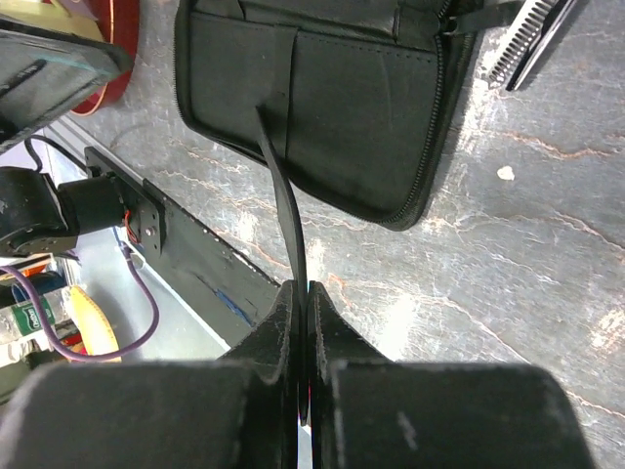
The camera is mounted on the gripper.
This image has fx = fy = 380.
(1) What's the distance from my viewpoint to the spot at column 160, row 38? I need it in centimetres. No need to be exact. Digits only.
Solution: 32
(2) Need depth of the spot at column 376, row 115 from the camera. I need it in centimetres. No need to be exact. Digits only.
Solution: 20
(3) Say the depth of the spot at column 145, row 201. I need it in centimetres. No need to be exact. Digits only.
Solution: 42
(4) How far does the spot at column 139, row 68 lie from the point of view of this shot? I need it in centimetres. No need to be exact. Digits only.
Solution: 37
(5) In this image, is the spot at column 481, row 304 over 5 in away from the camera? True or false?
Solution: true
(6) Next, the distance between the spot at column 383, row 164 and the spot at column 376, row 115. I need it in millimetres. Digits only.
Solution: 25
